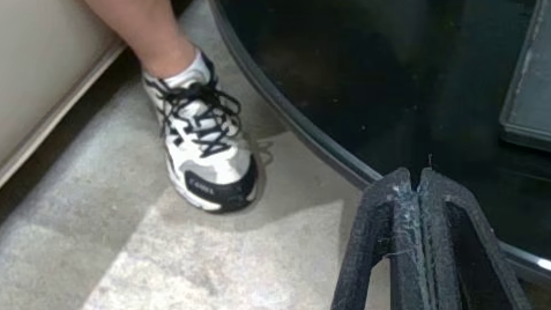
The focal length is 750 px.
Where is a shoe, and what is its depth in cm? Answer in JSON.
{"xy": [208, 152], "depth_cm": 98.5}
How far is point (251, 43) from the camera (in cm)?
57.9
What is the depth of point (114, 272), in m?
1.002
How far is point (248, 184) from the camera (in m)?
1.029
